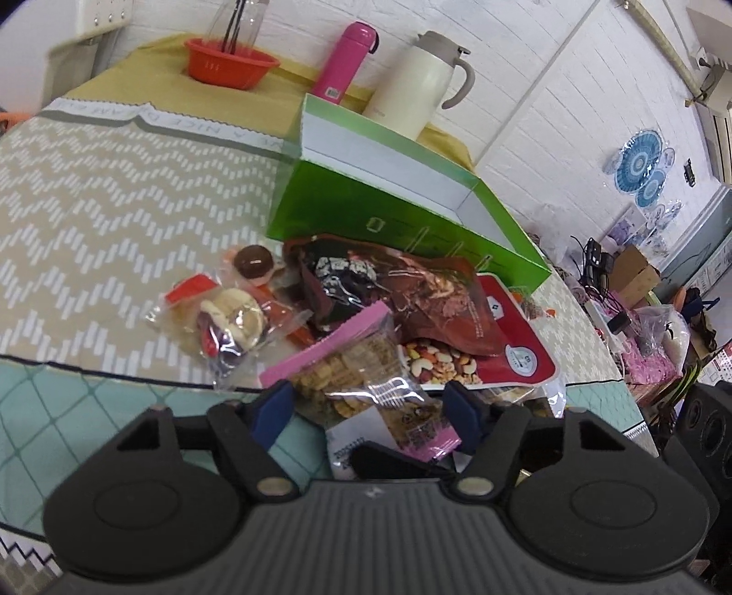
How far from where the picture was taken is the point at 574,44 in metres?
0.600

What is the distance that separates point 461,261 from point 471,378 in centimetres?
11.9

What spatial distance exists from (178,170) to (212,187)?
3.9 centimetres

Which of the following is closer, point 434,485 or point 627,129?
point 434,485

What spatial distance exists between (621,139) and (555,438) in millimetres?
1312

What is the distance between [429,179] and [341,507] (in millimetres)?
459

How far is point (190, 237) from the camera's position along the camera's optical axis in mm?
202

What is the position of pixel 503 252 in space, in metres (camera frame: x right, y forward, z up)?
(0.115, 0.295, 0.047)

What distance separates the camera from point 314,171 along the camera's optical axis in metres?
0.214

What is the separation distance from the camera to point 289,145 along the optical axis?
0.284 metres

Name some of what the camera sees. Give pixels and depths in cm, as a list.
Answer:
- open green box (411, 215): 25.1 cm
- orange bowl (229, 64): 39.7 cm
- red nut packet (493, 362): 21.2 cm
- pink flask (348, 59): 53.0 cm
- cream jug (422, 83): 56.8 cm
- dark brown packet (402, 293): 22.2 cm

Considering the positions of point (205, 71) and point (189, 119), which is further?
point (205, 71)

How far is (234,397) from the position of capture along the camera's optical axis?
0.504 ft

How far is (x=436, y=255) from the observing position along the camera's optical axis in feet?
0.939

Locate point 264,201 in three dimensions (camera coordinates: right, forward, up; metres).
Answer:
(-0.098, 0.273, 0.089)

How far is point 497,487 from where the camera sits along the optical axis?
5.9 centimetres

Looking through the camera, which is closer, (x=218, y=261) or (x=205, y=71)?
(x=218, y=261)

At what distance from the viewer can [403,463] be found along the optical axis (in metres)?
0.124
